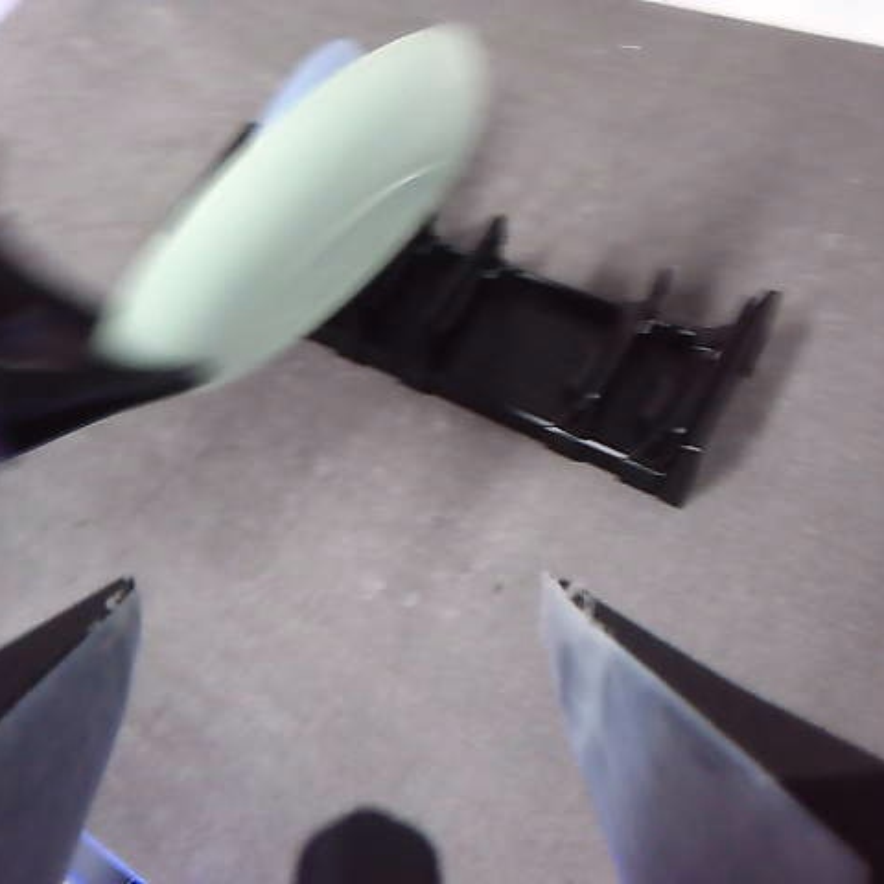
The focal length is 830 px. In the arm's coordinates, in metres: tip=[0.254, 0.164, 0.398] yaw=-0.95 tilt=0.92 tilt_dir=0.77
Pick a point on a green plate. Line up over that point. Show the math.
Green plate: at (297, 205)
Going straight down, the gripper lands at: (472, 835)
Error right in the picture ~ -0.046 m
Error up in the picture ~ 0.210 m
Picture right, in the arm's axes = (cos(yaw), sin(yaw)) = (cos(-0.95), sin(-0.95)) = (0.582, -0.813)
Picture up, in the arm's axes = (-sin(yaw), cos(yaw)) = (0.813, 0.582)
Move = error right * picture right + error up * picture up = -0.046 * (0.582, -0.813) + 0.210 * (0.813, 0.582) = (0.144, 0.160) m
Goal = tip + move = (0.254, 0.164) + (0.144, 0.160) = (0.398, 0.324) m
Length of the move = sqrt(0.144**2 + 0.160**2) = 0.215 m
Already lined up (within 0.02 m)? 0.215 >= 0.02, so no
